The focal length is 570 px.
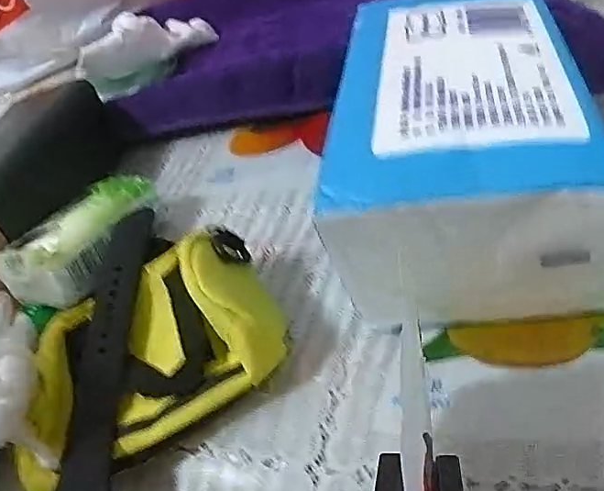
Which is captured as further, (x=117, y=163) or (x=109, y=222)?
(x=117, y=163)

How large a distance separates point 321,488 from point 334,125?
0.113 m

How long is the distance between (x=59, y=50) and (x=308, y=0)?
268 mm

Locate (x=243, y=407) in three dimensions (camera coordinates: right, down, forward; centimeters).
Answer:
(-2.0, 5.2, 17.9)

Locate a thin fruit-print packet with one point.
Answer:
(411, 382)

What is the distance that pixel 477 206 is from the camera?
0.466 feet

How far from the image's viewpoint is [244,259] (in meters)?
0.205

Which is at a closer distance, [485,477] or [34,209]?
[485,477]

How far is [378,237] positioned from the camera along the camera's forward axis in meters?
0.155

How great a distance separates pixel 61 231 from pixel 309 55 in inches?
5.88

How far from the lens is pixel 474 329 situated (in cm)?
17.3

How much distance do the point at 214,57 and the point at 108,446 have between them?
0.321 m

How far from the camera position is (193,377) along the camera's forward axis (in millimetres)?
172

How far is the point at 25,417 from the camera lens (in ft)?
0.522

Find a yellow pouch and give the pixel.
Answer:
(214, 335)

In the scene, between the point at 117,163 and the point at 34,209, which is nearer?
the point at 34,209

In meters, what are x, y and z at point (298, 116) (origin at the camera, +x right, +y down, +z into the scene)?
(-0.004, -0.071, 0.308)

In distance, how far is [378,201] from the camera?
0.149 metres

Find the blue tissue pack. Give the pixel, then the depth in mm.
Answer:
[470,161], 148 mm

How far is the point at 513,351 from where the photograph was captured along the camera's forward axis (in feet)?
0.533
